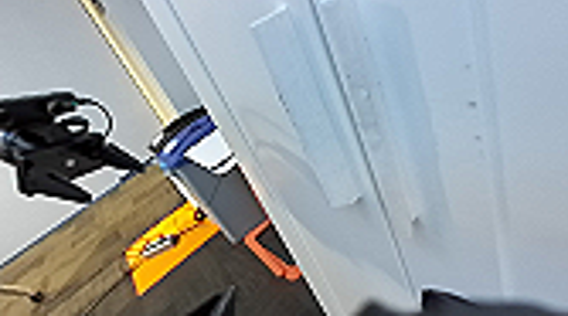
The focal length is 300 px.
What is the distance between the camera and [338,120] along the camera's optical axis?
0.884ft

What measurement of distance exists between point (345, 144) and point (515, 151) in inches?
5.46

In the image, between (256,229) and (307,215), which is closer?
(307,215)

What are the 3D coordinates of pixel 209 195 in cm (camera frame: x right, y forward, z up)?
(-36.6, 144.3, -18.3)

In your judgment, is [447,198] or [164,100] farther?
[164,100]

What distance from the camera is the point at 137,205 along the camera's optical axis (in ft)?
8.277

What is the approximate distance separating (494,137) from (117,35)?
2.014 m

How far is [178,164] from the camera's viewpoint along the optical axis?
1.337m

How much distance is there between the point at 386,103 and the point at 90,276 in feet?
7.697

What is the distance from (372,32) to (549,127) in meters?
0.107

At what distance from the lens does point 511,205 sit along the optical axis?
17.6 centimetres

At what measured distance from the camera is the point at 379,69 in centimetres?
20.1

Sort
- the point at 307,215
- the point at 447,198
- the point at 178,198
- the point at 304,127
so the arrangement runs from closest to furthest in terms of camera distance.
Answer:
the point at 447,198 → the point at 304,127 → the point at 307,215 → the point at 178,198

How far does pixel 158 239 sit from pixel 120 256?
0.305 m

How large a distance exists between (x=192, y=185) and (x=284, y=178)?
102.6 cm

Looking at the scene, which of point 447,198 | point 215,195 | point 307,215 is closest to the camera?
point 447,198

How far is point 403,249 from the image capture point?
310 millimetres

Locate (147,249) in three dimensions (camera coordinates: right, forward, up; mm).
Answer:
(-891, 1916, -601)

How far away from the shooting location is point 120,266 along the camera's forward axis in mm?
1888

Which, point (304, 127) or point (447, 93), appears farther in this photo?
point (304, 127)

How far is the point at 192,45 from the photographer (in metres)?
0.446

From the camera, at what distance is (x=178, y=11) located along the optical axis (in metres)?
0.412

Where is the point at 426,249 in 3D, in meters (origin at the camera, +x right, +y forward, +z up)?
(0.131, 0.275, -0.085)
